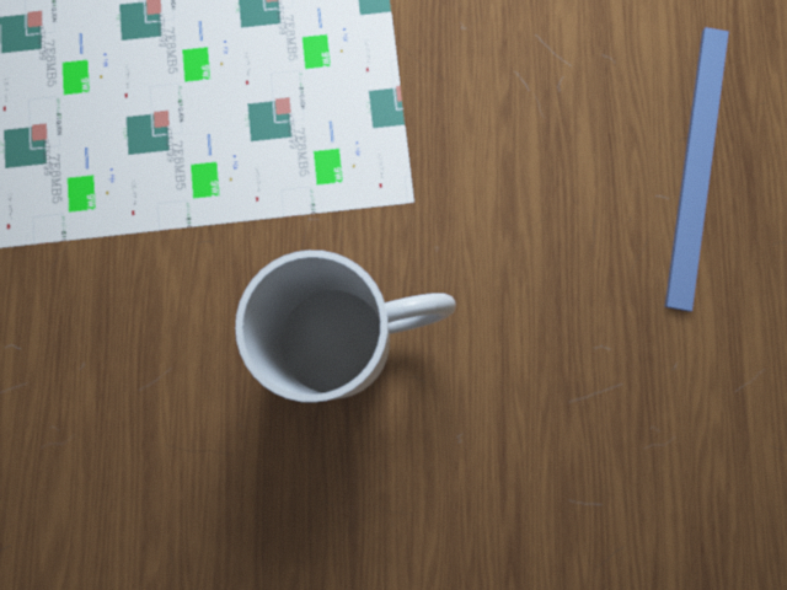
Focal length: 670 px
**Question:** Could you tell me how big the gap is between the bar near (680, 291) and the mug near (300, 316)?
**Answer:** 0.141 m

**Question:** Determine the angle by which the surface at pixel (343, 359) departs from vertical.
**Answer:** 90 degrees

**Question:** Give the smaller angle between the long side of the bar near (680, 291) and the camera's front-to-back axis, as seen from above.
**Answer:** 12 degrees

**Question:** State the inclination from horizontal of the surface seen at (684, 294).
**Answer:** 0 degrees

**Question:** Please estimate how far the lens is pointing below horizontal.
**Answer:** 82 degrees

